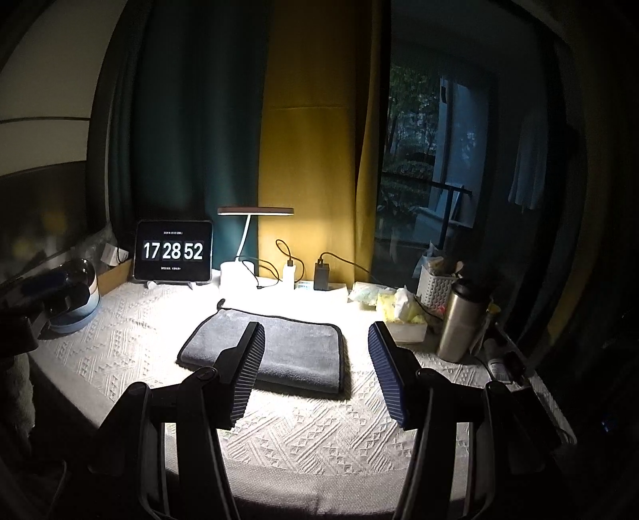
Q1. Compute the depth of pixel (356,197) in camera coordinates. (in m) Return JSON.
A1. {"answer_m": 0.595}

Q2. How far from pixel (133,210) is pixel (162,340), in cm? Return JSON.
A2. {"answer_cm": 50.3}

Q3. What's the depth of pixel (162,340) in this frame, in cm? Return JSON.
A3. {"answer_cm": 42.0}

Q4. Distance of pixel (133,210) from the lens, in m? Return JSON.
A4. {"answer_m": 0.650}

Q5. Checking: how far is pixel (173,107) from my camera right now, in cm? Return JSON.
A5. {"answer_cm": 54.0}

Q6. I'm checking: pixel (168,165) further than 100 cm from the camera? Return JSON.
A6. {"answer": false}

